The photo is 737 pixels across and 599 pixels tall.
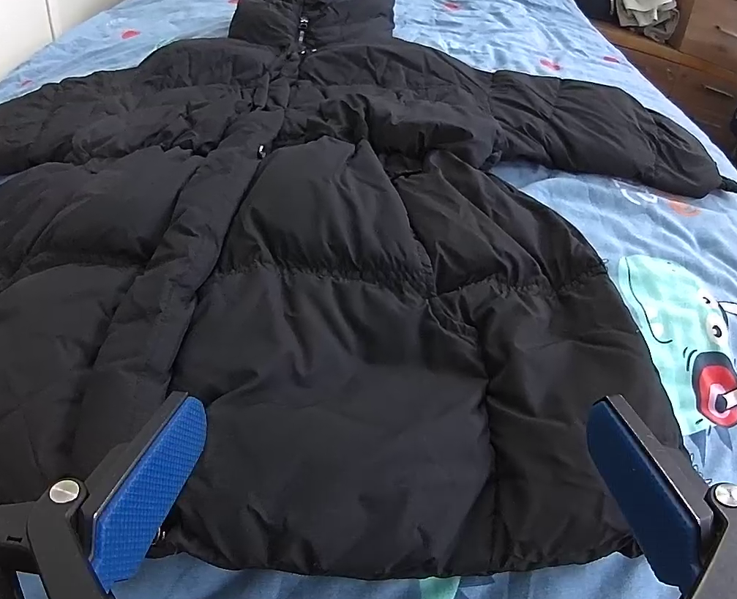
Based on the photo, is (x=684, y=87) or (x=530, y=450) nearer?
(x=530, y=450)

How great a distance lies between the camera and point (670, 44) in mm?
1265

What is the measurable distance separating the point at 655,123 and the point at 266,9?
0.588 m

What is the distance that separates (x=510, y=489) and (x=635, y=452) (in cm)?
12.5

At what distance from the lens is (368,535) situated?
175 millimetres

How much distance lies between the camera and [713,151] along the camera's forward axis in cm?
53.6

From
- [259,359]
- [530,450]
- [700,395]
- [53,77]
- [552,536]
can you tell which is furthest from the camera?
[53,77]

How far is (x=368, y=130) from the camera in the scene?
1.240 feet

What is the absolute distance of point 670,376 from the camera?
0.927 ft

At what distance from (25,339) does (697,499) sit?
313mm

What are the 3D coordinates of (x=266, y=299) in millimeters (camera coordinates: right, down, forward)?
(-59, 1, 256)

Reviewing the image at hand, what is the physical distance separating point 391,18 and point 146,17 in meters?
0.665

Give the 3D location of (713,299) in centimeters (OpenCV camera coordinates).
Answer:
(31.4, 0.6, 32.3)

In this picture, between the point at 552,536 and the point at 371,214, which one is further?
the point at 371,214

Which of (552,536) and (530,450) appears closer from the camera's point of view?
(552,536)

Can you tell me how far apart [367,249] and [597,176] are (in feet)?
1.004

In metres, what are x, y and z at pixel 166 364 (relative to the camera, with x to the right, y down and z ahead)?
(-0.106, 0.035, 0.218)

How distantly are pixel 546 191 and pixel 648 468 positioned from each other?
1.266 feet

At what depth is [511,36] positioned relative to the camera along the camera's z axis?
29.45 inches

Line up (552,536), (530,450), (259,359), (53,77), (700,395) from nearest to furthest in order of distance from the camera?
(552,536)
(530,450)
(259,359)
(700,395)
(53,77)

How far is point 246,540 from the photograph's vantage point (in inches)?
6.59

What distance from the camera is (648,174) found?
1.346 ft

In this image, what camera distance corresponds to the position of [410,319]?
266mm
